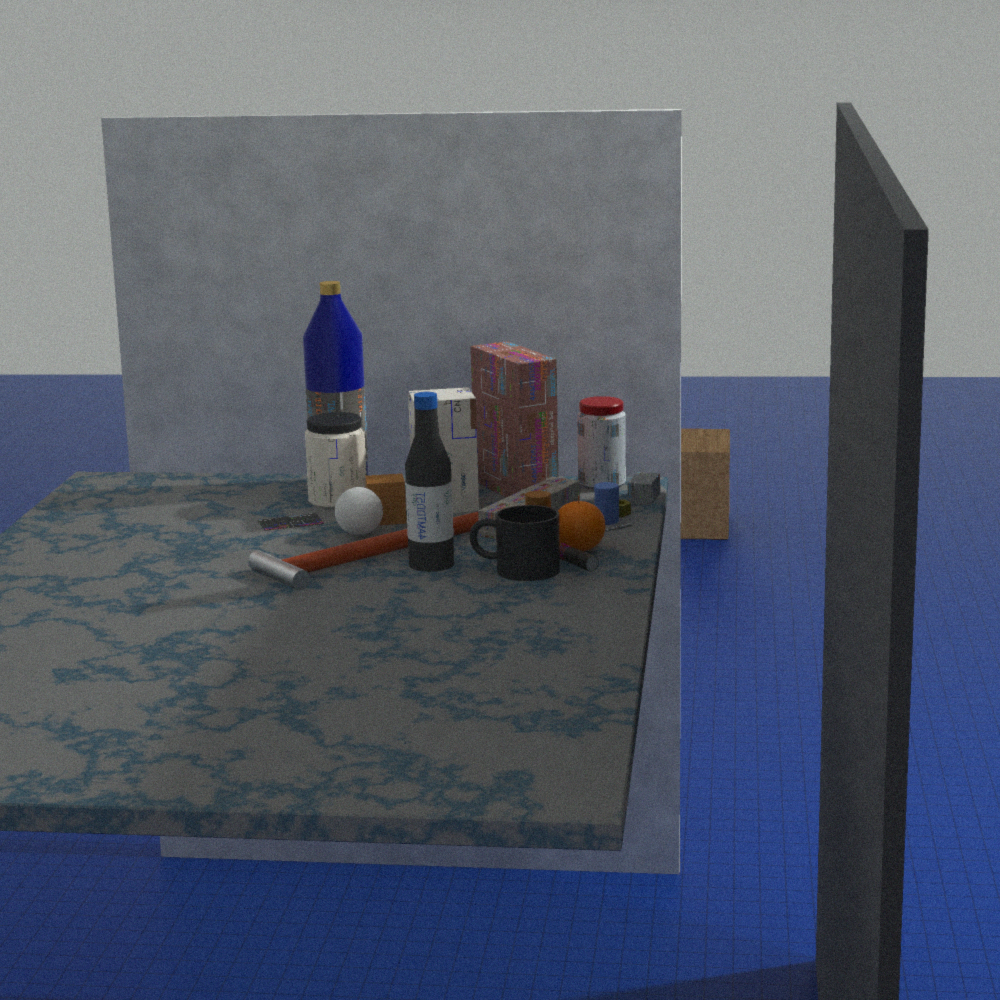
[INFO] the hammer located at [339, 554] distance to camera: 254 cm
[INFO] farthest of the spot at pixel [901, 249] and the box located at [514, 416]: the box located at [514, 416]
[INFO] camera distance the spot at pixel [467, 939] minus the ball located at [358, 511]: 59 cm
[INFO] depth at the jar located at [601, 441]: 284 cm
